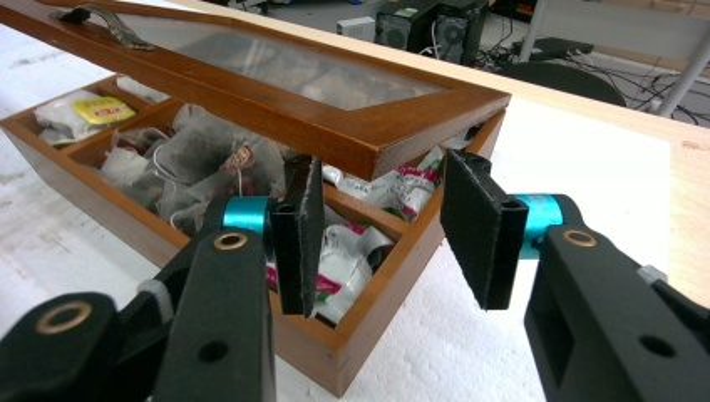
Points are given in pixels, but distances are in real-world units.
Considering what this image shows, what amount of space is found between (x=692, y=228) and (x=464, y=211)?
10.41 inches

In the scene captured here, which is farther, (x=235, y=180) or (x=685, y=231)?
(x=685, y=231)

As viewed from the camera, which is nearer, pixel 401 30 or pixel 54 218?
pixel 54 218

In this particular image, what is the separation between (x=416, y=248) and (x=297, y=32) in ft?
1.380

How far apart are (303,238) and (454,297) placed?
0.140m

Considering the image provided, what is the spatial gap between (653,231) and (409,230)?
184 mm

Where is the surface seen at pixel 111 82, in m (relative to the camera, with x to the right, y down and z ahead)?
(-0.175, -0.085, 0.260)

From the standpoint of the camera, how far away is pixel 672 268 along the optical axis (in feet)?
0.732

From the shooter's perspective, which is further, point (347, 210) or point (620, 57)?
point (620, 57)

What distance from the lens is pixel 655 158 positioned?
0.958ft

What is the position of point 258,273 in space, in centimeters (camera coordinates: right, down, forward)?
(-1.7, 1.3, 6.5)

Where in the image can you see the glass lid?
[277, 79]

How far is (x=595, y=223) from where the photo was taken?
0.240 meters

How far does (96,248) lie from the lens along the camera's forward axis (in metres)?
0.218

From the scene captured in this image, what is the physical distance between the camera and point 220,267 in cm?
6.6

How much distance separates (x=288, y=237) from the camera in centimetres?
8.2

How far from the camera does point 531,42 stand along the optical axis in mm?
1505

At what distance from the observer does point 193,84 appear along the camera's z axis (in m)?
0.125
